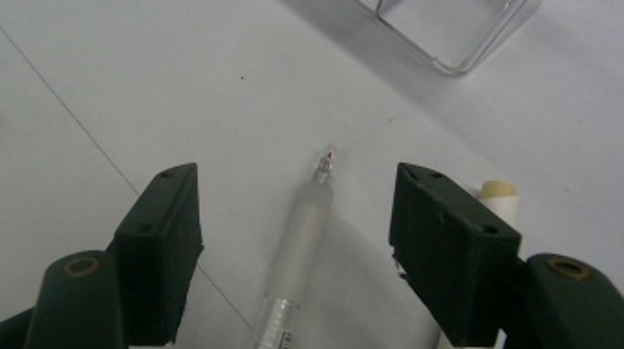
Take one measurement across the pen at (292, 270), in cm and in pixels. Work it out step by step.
Actual span ~ 1.1 cm
Edges: (273, 264), (308, 275)
Span in the image = sqrt((308 - 273)**2 + (275 - 264)**2) = 37 px
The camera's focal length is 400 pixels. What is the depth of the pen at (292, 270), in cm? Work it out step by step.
Distance from the camera = focal length * actual span / span in the image = 400 * 1.1 / 37 = 11.9 cm
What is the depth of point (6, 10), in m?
0.174
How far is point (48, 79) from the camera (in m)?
0.160
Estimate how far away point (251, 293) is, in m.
0.130
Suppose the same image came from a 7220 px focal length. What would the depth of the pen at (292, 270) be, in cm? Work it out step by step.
Distance from the camera = focal length * actual span / span in the image = 7220 * 1.1 / 37 = 214.6 cm
